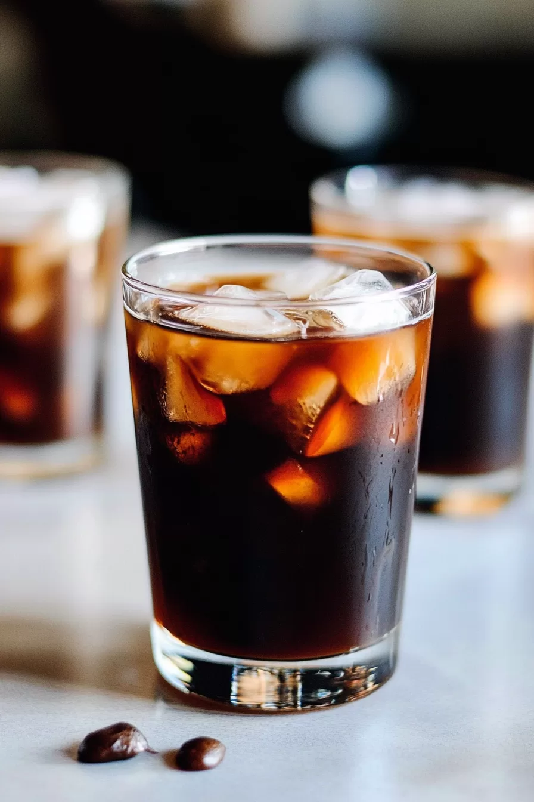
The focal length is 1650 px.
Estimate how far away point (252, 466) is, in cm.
41.6
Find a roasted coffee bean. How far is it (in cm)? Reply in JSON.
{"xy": [113, 744], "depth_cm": 40.9}
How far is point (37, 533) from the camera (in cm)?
55.0
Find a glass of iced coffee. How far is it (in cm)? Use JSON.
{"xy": [277, 458], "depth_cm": 41.6}
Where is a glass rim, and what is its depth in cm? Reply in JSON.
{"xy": [270, 241], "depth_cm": 47.6}
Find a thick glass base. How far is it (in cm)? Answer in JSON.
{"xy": [275, 674], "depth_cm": 42.8}
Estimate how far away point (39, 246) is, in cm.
58.0
